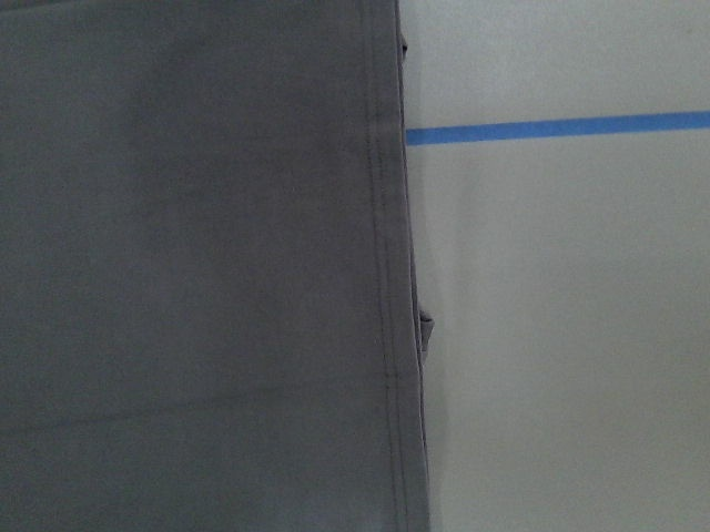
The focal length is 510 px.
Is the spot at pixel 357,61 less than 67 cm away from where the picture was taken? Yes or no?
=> Yes
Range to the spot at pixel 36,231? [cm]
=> 33.4
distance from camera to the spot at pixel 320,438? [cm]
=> 31.6
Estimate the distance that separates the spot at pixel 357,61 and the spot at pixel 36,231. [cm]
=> 23.4
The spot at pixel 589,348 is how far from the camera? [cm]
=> 30.4
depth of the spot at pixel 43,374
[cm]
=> 33.4
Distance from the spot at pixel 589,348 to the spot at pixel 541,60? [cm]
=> 17.3
